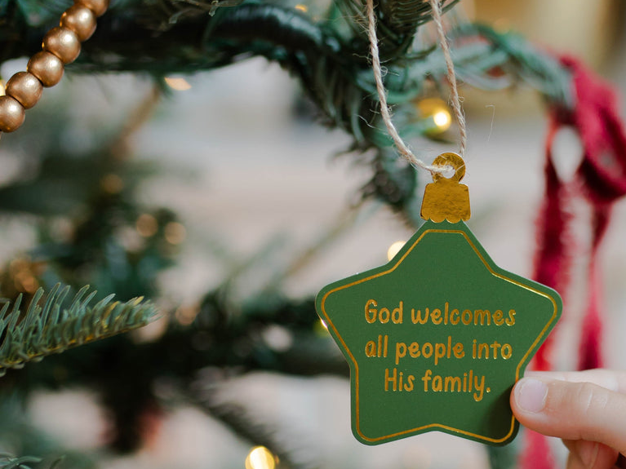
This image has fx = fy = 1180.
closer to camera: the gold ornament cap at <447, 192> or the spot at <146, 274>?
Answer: gold ornament cap at <447, 192>
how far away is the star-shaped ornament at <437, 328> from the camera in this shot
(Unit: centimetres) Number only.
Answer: 36.3
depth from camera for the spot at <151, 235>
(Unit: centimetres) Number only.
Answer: 50.2
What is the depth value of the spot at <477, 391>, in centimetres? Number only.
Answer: 36.7
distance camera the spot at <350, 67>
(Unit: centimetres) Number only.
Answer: 35.3
